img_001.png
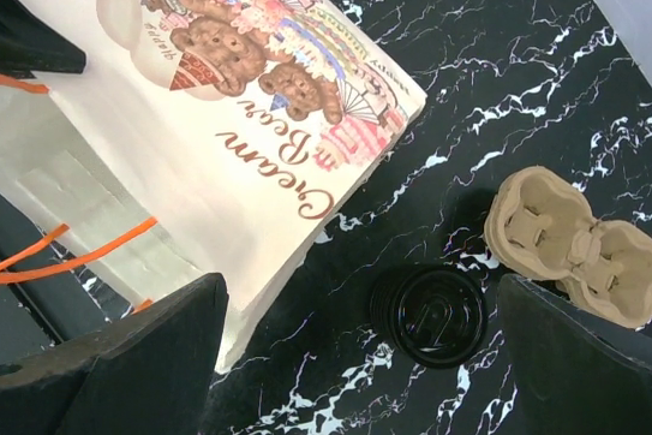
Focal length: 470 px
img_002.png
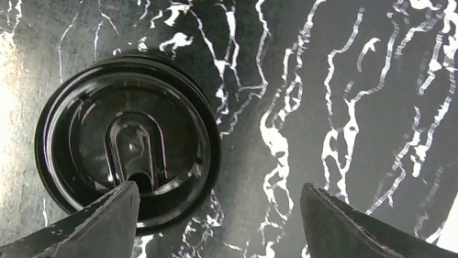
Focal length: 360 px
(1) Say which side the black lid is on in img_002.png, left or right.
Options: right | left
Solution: left
